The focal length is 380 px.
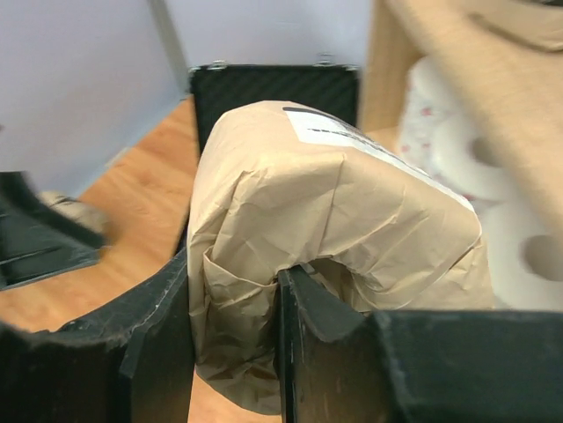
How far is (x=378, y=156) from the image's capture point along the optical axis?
114 mm

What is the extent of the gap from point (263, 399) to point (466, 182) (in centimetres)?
28.2

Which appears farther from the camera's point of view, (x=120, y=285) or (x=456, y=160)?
(x=120, y=285)

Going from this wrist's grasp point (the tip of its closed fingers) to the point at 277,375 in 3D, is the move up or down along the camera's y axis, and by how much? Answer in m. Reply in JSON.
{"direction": "down", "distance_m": 0.038}

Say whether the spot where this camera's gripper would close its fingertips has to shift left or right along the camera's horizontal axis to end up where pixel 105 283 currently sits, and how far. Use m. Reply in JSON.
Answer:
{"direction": "left", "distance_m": 0.314}

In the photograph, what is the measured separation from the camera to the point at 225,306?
0.374ft

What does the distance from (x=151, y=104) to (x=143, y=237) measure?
398 millimetres

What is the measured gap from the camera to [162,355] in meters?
0.09

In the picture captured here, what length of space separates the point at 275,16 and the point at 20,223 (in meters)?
0.56

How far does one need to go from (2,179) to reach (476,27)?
413 mm

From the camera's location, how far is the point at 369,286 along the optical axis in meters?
0.13

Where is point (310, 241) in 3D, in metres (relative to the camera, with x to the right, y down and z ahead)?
(0.008, 0.009, 0.112)

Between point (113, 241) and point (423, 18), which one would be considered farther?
point (113, 241)

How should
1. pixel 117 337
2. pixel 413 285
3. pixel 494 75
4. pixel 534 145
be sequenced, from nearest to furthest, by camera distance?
pixel 117 337
pixel 413 285
pixel 534 145
pixel 494 75

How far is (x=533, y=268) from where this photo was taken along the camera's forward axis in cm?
29.2

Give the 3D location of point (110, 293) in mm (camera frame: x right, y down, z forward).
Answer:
(-316, 150, 673)

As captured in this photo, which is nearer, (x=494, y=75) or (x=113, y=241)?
(x=494, y=75)

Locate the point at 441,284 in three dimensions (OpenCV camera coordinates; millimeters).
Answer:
(51, 23, 125)

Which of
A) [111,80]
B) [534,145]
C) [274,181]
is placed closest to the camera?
[274,181]

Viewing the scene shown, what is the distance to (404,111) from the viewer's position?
20.09 inches

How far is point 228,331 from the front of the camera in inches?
4.66

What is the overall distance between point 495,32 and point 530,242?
161 millimetres

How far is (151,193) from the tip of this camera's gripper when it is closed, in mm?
700

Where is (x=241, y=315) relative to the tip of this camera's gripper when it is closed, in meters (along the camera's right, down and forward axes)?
(0.005, 0.015, -0.033)

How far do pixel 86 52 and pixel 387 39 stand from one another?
0.63 m

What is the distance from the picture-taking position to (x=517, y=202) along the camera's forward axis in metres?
0.32

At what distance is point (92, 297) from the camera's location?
670 mm
